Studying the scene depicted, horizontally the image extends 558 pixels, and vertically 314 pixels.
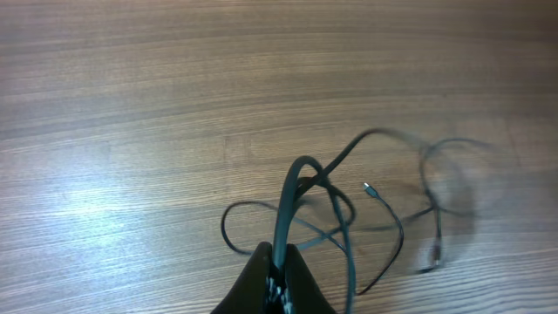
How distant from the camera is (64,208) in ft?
1.22

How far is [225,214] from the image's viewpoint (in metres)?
0.39

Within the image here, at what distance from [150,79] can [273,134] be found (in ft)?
0.70

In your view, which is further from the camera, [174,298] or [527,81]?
[527,81]

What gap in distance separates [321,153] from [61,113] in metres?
0.39

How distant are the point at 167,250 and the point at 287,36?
39.3 centimetres

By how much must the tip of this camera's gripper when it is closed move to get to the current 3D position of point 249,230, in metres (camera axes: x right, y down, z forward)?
(-0.040, 0.066, 0.292)

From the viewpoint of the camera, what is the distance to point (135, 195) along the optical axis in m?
0.39

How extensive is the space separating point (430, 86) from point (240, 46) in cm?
33.8

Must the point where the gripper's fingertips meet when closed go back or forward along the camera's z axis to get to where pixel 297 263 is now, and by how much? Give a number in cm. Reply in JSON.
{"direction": "back", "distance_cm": 1.9}

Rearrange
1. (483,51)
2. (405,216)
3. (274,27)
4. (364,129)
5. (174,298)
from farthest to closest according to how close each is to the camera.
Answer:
(483,51), (274,27), (364,129), (405,216), (174,298)

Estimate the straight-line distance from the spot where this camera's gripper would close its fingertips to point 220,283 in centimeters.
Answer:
30.6

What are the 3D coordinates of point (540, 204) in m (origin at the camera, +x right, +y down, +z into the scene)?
(0.414, 0.074, 0.444)

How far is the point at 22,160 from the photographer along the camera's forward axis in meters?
0.39

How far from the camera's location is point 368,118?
1.514ft

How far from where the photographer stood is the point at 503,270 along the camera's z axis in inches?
15.94

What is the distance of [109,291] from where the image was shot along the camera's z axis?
34.7 centimetres

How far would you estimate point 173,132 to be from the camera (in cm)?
42.0

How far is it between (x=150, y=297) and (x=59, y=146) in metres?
0.25

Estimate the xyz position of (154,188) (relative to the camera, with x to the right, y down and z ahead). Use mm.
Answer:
(-173, 43, 392)

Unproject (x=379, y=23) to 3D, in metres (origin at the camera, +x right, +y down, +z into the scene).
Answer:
(0.188, -0.253, 0.528)

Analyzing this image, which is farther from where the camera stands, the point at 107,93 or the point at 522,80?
the point at 522,80

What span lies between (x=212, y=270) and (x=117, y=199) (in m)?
0.16

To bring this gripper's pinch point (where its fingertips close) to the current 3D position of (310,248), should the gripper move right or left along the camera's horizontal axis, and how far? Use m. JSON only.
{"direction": "right", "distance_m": 0.044}

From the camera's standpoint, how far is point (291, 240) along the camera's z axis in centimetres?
38.9

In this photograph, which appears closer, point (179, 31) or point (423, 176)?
point (423, 176)

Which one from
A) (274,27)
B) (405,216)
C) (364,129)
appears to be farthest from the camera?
(274,27)
